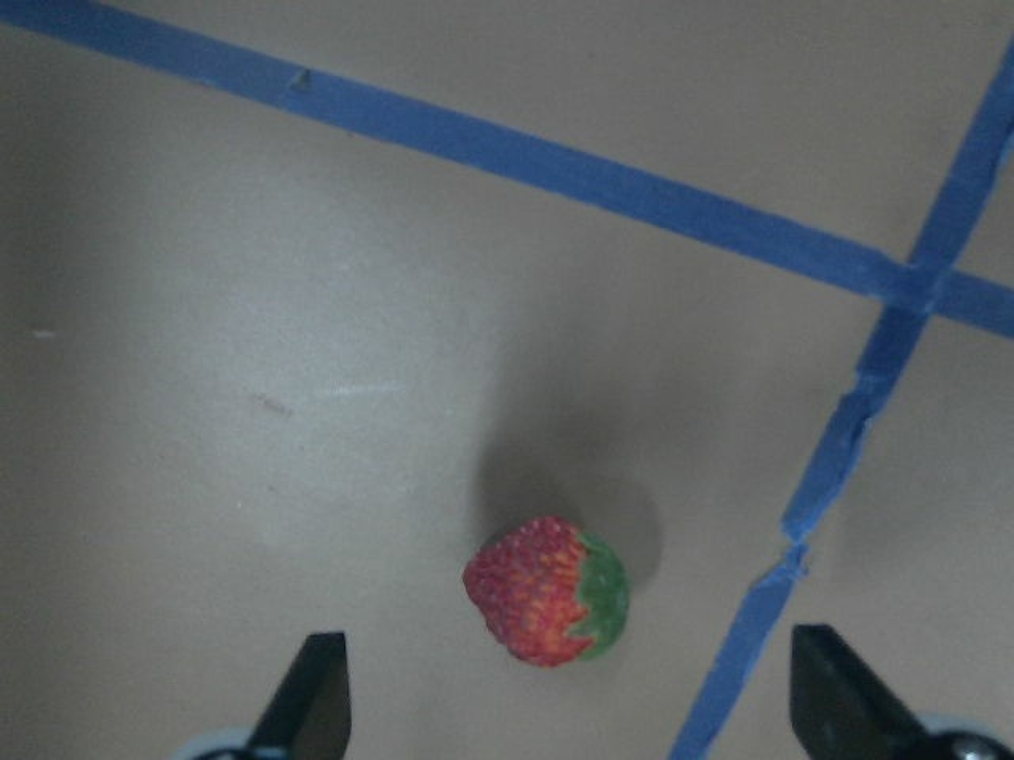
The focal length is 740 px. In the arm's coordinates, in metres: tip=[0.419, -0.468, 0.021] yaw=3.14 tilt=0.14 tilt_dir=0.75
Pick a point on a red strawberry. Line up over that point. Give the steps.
Red strawberry: at (547, 586)
Where the gripper would land: (565, 647)
Error right in the picture: about -0.003 m
Error up in the picture: about 0.017 m
Picture right, in the arm's axes = (cos(yaw), sin(yaw)) = (cos(3.14), sin(3.14)) = (-1.000, 0.002)
Picture up, in the arm's axes = (-sin(yaw), cos(yaw)) = (-0.002, -1.000)
Move = error right * picture right + error up * picture up = -0.003 * (-1.000, 0.002) + 0.017 * (-0.002, -1.000) = (0.003, -0.017) m
Goal = tip + move = (0.419, -0.468) + (0.003, -0.017) = (0.422, -0.485) m
Length of the move = sqrt(0.003^2 + (-0.017)^2) = 0.017 m
Lined up before the move (within 0.02 m)? 0.017 < 0.02, so yes
